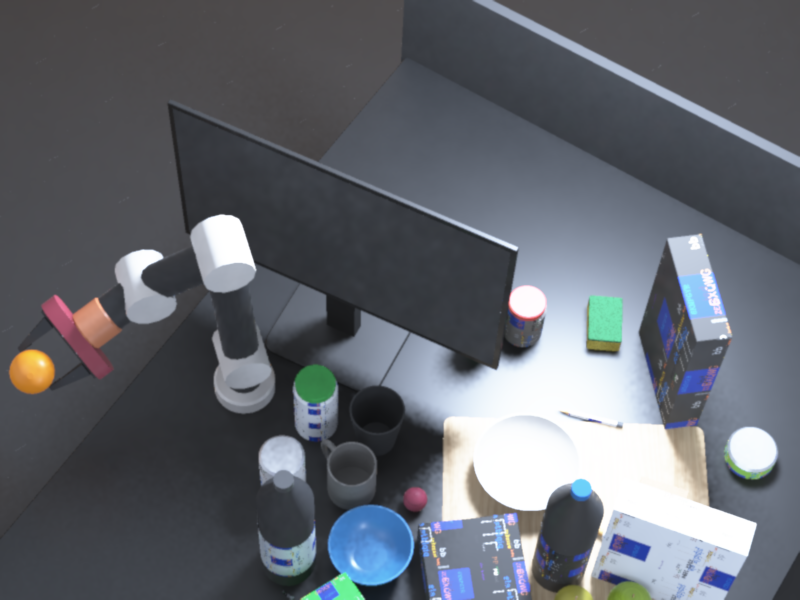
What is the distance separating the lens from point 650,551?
8.458ft

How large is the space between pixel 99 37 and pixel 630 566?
2.173 meters

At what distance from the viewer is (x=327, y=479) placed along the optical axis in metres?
2.768

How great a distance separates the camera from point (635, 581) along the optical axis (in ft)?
8.817

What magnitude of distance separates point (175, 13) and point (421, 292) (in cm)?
179.6

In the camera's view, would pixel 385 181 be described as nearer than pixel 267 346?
No

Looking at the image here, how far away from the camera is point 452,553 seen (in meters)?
2.687

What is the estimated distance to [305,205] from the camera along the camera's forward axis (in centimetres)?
264.0

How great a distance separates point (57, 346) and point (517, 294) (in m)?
1.279

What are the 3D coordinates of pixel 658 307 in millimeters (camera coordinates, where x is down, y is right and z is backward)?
(13, 433, -2817)

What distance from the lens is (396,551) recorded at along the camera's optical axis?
273.5cm

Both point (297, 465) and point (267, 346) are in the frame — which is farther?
point (267, 346)

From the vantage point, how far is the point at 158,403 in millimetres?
2872

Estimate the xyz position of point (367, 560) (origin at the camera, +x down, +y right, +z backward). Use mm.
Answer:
(423, -53, -2732)

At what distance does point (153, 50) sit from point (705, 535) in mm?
2206

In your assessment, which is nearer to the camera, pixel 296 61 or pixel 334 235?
pixel 334 235

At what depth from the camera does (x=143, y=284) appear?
8.500ft
